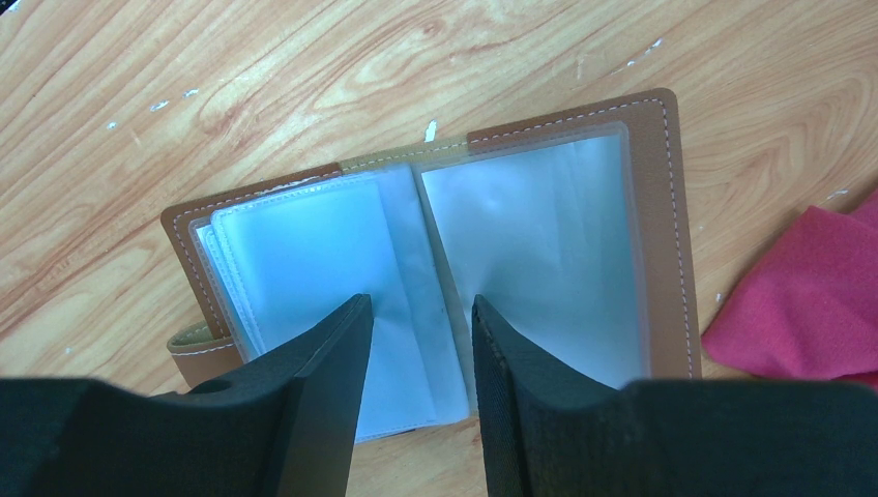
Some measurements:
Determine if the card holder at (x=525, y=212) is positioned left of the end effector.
no
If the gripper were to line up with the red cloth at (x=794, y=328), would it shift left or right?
right
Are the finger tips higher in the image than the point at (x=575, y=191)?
no
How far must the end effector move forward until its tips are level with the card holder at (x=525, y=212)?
0.7 in
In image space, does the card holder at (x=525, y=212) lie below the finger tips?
no
